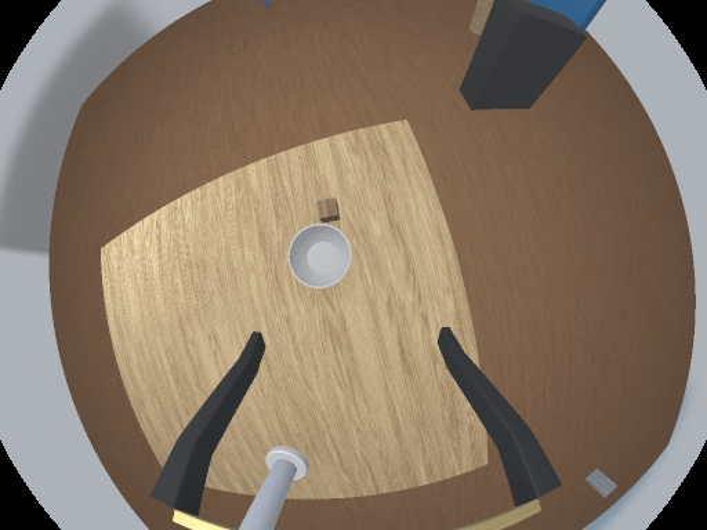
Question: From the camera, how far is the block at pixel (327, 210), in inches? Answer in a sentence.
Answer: The depth at the block at pixel (327, 210) is 15.0 inches.

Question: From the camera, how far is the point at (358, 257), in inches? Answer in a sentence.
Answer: The depth at the point at (358, 257) is 15.8 inches.

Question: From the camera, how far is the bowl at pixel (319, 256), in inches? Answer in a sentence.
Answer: The depth at the bowl at pixel (319, 256) is 15.9 inches.

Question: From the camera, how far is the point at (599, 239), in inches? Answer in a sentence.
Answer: The depth at the point at (599, 239) is 43.6 inches.

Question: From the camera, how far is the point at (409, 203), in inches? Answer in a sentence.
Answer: The depth at the point at (409, 203) is 15.8 inches.

